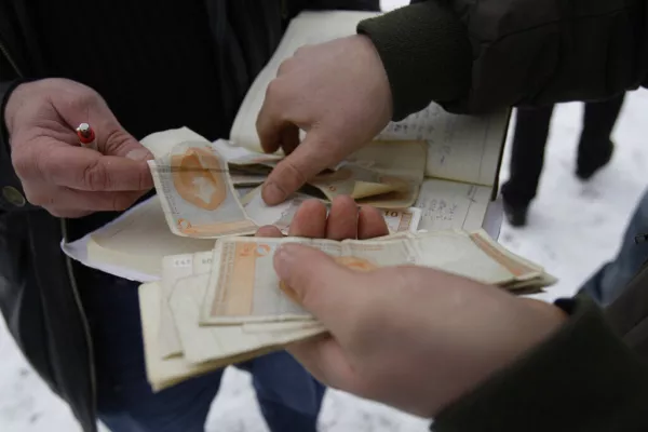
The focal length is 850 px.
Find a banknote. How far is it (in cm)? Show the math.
Position in the image: (272, 298)
Endpoints: (207, 285), (541, 269)
Span in the image = sqrt((541 - 207)^2 + (285 - 269)^2) = 334 px
True span: about 14.0 cm
Distance = focal length * true span / span in the image = 850 * 14.0 / 334 = 35.6 cm
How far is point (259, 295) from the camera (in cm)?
34.3
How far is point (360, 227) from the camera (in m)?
0.38
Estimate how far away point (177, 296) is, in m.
0.34
